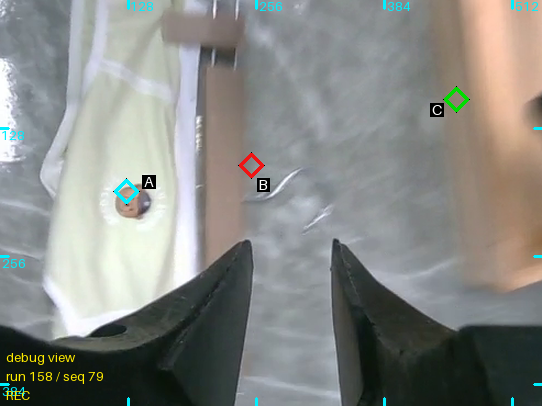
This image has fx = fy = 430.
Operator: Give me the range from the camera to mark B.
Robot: Maybe 33.3cm.
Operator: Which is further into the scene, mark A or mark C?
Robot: Mark C is further.
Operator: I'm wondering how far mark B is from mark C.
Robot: It comes to 18.8cm.
